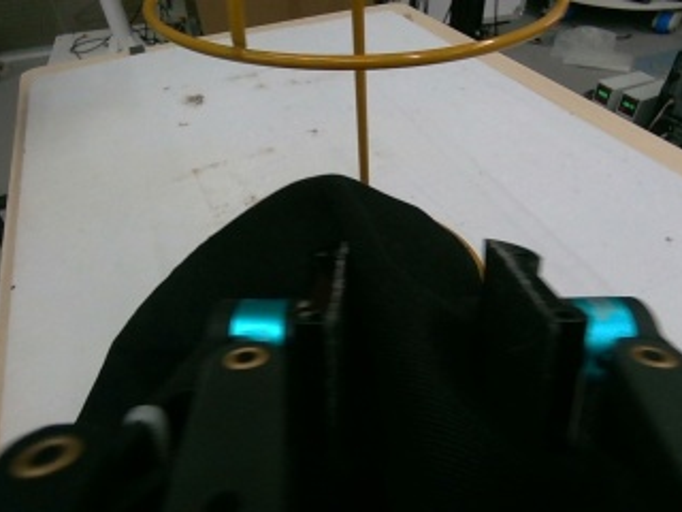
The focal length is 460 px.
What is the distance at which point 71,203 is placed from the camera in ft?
1.284

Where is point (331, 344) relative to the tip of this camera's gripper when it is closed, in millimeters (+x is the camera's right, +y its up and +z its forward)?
(-18, -8, -34)

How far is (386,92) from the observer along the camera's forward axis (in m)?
0.508

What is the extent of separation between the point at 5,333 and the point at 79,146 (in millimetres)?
228

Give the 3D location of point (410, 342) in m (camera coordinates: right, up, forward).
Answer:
(0.013, -0.016, 0.086)

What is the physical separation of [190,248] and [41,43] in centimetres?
278.8

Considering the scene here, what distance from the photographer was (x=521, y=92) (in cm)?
49.2

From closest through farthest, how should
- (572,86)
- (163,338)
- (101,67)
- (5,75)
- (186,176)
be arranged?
1. (163,338)
2. (186,176)
3. (101,67)
4. (572,86)
5. (5,75)

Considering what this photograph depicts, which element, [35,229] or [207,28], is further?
[207,28]

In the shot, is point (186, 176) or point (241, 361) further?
point (186, 176)

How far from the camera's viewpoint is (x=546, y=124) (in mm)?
439

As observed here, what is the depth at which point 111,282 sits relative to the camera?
1.053 ft

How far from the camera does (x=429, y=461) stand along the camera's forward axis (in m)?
0.077

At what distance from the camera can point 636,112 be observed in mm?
1518

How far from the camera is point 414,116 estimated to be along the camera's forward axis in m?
0.464

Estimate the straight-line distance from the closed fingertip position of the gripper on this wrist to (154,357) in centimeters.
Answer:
7.9

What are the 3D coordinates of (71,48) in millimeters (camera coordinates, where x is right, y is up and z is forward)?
(-1283, 994, 2286)

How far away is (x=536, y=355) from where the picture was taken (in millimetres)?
75

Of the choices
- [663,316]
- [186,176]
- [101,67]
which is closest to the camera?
[663,316]

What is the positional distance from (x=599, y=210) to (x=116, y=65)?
0.594 metres

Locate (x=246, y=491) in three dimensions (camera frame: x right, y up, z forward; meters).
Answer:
(-0.010, -0.024, 0.048)

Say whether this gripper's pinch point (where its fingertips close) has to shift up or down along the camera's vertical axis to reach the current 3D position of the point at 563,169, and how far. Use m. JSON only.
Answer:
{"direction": "up", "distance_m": 0.080}

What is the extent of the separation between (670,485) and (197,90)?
1.861ft

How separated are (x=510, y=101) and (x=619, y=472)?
1.580ft

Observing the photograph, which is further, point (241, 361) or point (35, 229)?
point (35, 229)

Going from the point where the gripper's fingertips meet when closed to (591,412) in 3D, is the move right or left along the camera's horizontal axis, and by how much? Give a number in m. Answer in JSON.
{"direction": "right", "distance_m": 0.024}

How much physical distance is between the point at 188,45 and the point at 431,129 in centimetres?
33.5
